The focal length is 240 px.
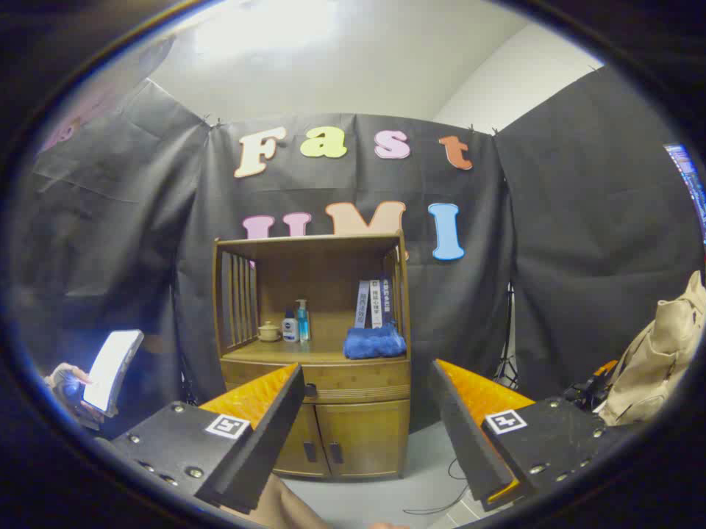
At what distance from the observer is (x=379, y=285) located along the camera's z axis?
2.788 ft

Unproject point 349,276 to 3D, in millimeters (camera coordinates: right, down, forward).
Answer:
(-15, 60, 1038)

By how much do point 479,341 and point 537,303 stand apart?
0.392m

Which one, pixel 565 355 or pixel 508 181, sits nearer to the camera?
pixel 565 355

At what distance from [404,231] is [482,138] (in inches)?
41.46

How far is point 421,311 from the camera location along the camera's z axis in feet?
3.479

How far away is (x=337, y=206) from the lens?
108.9 centimetres

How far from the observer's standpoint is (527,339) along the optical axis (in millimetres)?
1003

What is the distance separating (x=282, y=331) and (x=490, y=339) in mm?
1059

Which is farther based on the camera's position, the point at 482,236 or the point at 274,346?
the point at 482,236

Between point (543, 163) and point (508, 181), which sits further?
point (508, 181)

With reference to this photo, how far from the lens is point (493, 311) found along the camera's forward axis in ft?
3.572

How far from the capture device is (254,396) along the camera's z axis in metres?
0.098

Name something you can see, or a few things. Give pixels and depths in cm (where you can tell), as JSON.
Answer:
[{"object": "beige bag", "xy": [664, 353]}, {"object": "countertop", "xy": [282, 354], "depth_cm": 70.2}, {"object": "wooden cabinet", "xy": [315, 353], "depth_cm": 72.9}, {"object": "cable", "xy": [443, 508]}, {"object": "lit phone", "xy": [111, 369]}, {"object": "blue cloth", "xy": [373, 342], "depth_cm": 63.9}]

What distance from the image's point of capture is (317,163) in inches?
44.01

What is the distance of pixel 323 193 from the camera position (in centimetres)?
109.5

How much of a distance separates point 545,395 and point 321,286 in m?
1.389

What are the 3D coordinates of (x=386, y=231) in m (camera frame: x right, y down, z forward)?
(0.152, -0.173, 1.087)
